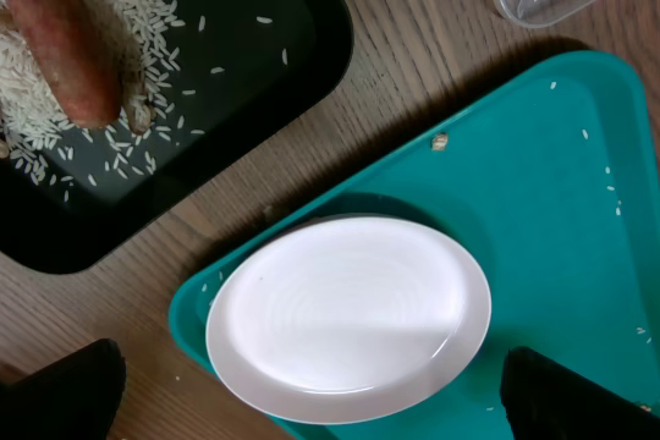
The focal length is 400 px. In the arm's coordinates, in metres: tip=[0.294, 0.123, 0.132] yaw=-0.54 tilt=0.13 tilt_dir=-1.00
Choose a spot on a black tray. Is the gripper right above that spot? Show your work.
Black tray: at (53, 234)
Where the gripper would land: (282, 156)
Gap right in the image ≈ -0.121 m
Gap up in the image ≈ -0.032 m
Image right, in the arm's axes = (cos(yaw), sin(yaw)) = (cos(-0.54), sin(-0.54)) = (0.858, -0.514)
Image up, in the arm's axes = (-sin(yaw), cos(yaw)) = (0.514, 0.858)
Move = gap right × image right + gap up × image up = -0.121 × (0.858, -0.514) + (-0.032) × (0.514, 0.858) = (-0.120, 0.035) m
Goal = tip + move = (0.294, 0.123) + (-0.120, 0.035) = (0.174, 0.158) m
Distance to move = √((-0.120)² + 0.035²) = 0.125 m
Lined up (within 0.02 m)? 0.125 ≥ 0.02, so no
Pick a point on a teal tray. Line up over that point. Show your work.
Teal tray: at (512, 191)
Where the gripper would land: (282, 156)
Gap right in the image ≈ 0.140 m
Gap up in the image ≈ -0.025 m
Image right, in the arm's axes = (cos(yaw), sin(yaw)) = (cos(-0.54), sin(-0.54)) = (0.858, -0.514)
Image up, in the arm's axes = (-sin(yaw), cos(yaw)) = (0.514, 0.858)
Move = gap right × image right + gap up × image up = 0.140 × (0.858, -0.514) + (-0.025) × (0.514, 0.858) = (0.107, -0.093) m
Goal = tip + move = (0.294, 0.123) + (0.107, -0.093) = (0.401, 0.030) m
Distance to move = √(0.107² + (-0.093)²) = 0.142 m
Already lined up (within 0.02 m)? 0.142 ≥ 0.02, so no
